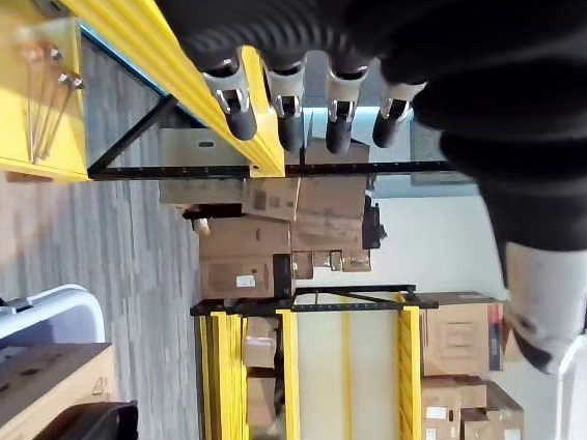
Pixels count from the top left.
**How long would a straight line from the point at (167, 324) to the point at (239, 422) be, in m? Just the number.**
0.74

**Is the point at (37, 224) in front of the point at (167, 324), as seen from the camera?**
yes

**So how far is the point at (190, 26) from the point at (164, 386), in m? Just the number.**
1.65

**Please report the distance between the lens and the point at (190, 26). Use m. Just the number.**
0.09

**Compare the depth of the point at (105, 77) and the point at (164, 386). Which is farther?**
point at (164, 386)

